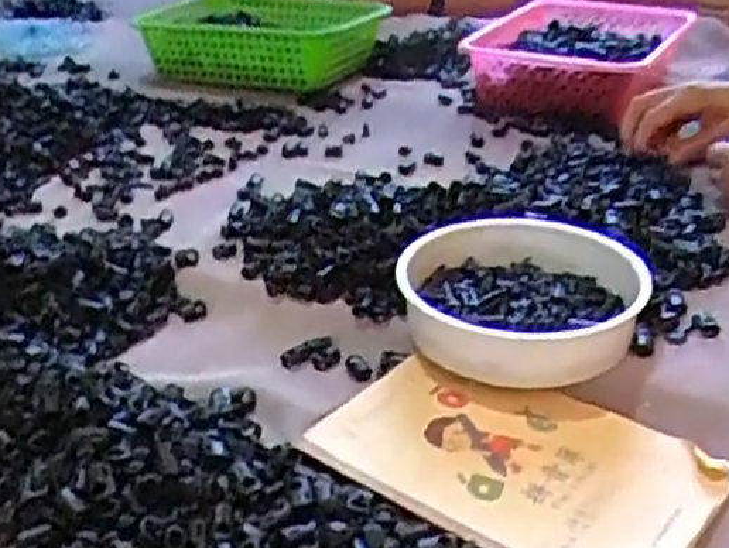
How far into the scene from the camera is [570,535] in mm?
466

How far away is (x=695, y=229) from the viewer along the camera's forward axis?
29.28 inches

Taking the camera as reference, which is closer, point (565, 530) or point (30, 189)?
point (565, 530)

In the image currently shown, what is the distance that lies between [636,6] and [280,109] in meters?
0.572

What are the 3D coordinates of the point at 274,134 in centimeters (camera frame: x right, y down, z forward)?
(-9.6, -14.9, 96.1)

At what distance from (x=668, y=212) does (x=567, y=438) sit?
0.992ft

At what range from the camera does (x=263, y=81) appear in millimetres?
1105

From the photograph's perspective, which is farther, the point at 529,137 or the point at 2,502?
the point at 529,137

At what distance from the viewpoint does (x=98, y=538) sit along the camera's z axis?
0.446 meters

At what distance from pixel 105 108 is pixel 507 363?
0.633 m

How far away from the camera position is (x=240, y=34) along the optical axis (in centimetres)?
105.0

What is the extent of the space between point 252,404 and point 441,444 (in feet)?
0.399

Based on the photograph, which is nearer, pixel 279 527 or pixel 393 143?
pixel 279 527

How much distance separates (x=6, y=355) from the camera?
1.836ft

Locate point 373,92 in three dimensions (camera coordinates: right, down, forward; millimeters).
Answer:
(11, -225, 1114)

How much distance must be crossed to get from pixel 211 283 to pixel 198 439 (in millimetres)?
205

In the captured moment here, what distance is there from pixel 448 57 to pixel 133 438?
0.822m

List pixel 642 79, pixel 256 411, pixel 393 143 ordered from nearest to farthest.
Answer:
pixel 256 411
pixel 393 143
pixel 642 79

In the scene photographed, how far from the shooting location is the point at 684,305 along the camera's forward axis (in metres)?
0.653

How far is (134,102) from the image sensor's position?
1.048m

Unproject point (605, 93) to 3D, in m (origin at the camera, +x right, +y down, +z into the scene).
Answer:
(0.276, -0.207, 1.039)

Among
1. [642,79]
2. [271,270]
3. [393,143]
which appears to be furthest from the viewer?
[642,79]

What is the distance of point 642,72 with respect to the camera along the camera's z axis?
1.062 metres
